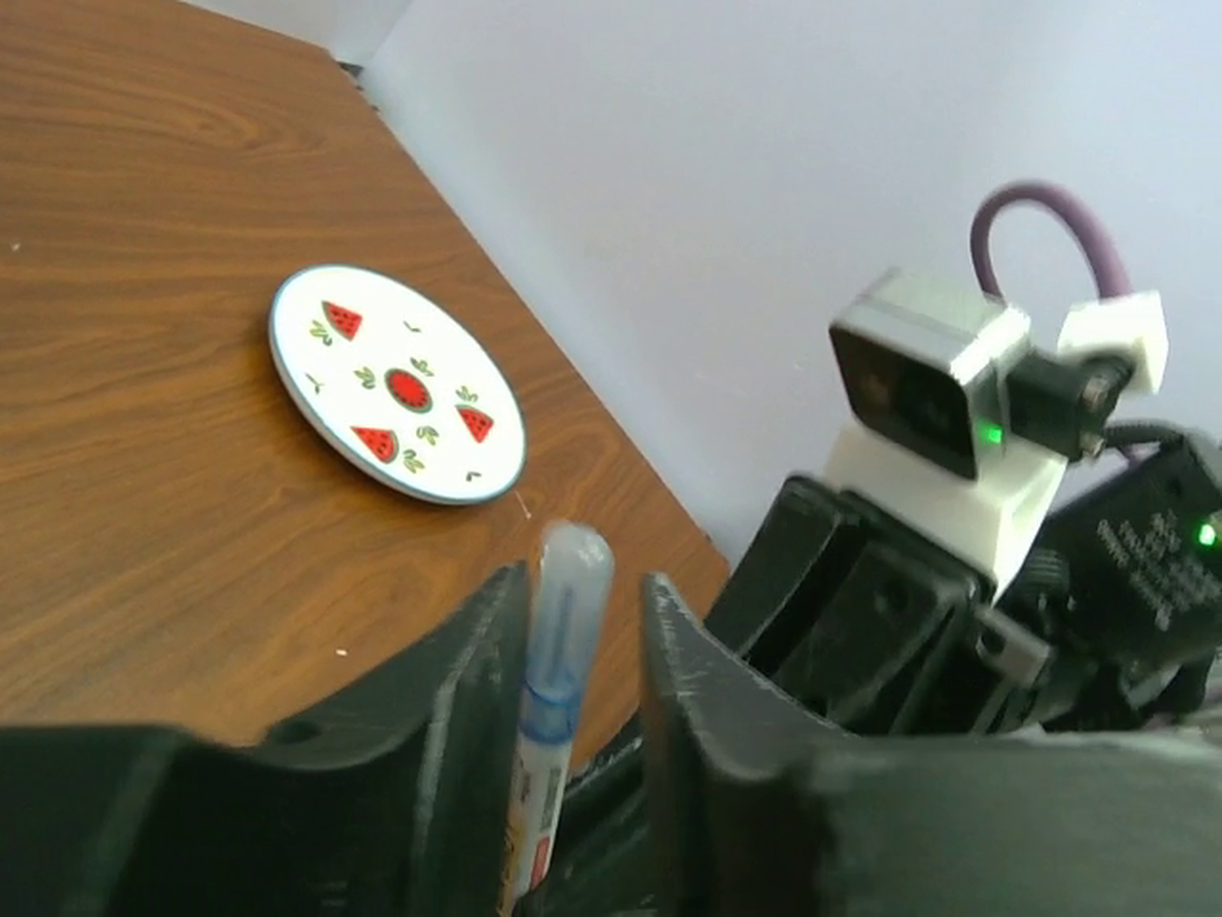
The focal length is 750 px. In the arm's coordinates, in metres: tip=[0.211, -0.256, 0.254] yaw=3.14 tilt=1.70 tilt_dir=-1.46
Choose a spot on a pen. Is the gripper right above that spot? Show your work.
Pen: pixel (579, 562)
Spot straight below the gripper: below the image
Error right in the image: about -0.012 m
Error up in the image: about -0.010 m, after correcting for the viewing angle (in raw pixels, the point is above the landing spot)
Image right, in the arm's axes = (cos(yaw), sin(yaw)) = (cos(3.14), sin(3.14)) = (-1.000, 0.002)
Image up, in the arm's axes = (-sin(yaw), cos(yaw)) = (-0.002, -1.000)
Move = error right * image right + error up * image up = -0.012 * (-1.000, 0.002) + (-0.010) * (-0.002, -1.000) = (0.012, 0.010) m
New position = tip + move = (0.211, -0.256) + (0.012, 0.010) = (0.223, -0.246) m
Distance to move = sqrt(0.012^2 + 0.010^2) = 0.016 m
Lined up (within 0.02 m)? 0.016 < 0.02, so yes
